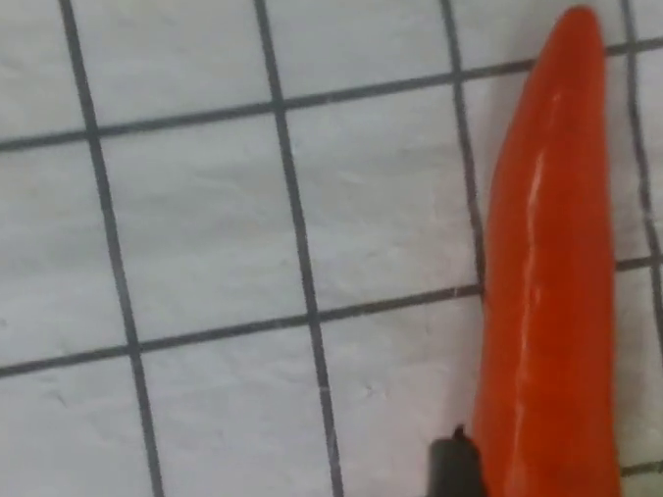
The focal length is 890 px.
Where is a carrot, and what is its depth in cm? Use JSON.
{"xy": [543, 432], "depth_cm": 19.5}
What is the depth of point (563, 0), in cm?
21.9
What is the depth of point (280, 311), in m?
0.212
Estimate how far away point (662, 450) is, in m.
0.223
